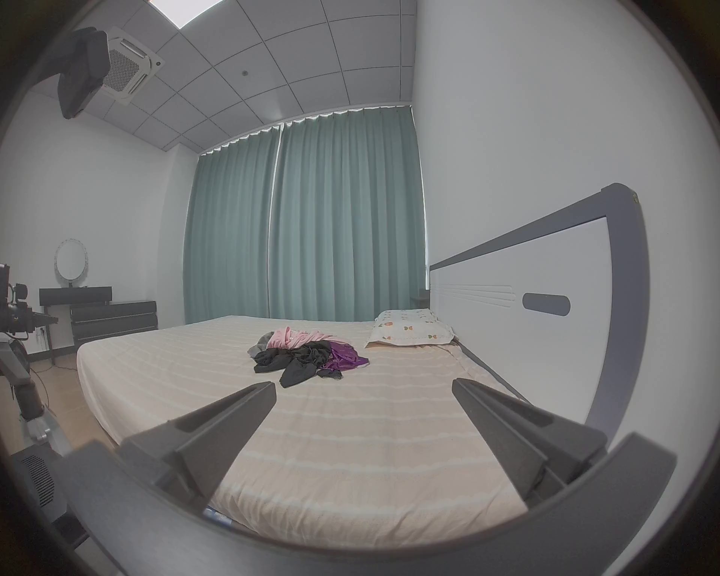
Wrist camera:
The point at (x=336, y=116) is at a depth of 192 centimeters.
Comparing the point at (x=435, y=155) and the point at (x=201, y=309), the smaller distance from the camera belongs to the point at (x=435, y=155).
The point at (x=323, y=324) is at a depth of 151 centimeters.
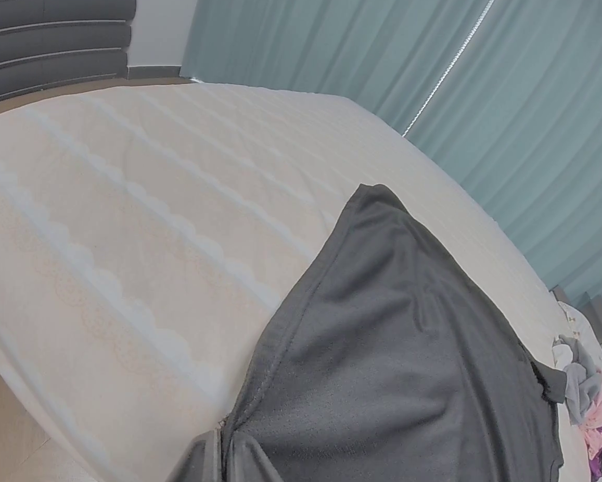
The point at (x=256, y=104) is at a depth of 53 centimeters.
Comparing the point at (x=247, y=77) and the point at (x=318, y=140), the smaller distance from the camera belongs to the point at (x=318, y=140).
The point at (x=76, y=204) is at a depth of 16 centimeters.
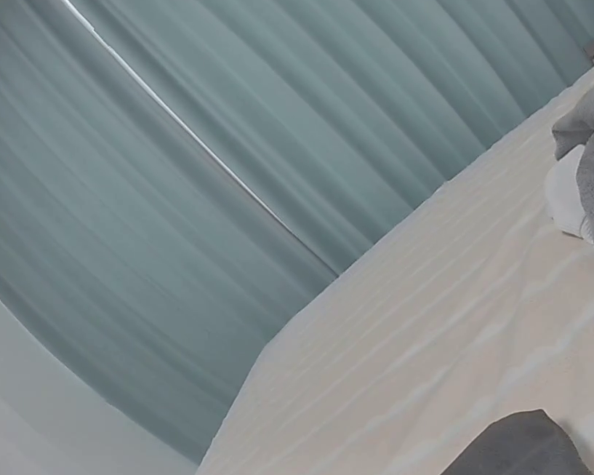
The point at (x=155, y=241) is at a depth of 181 centimeters.
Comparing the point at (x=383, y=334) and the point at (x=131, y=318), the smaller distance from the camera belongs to the point at (x=383, y=334).
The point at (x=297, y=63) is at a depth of 143 centimeters.
